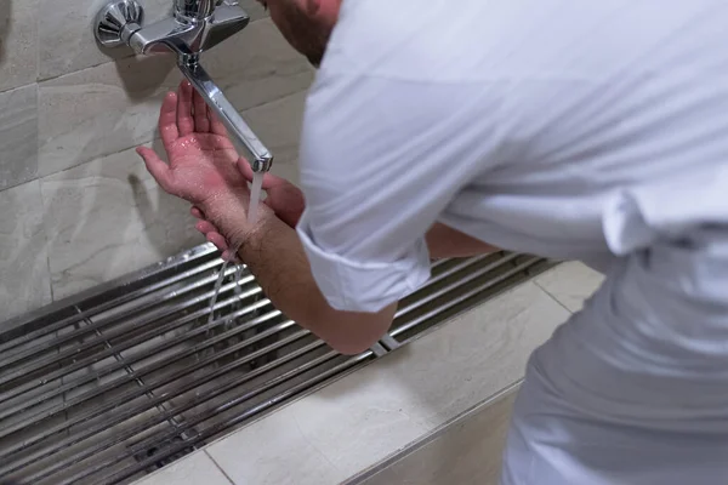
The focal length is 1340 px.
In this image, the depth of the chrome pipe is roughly 1.67 m.
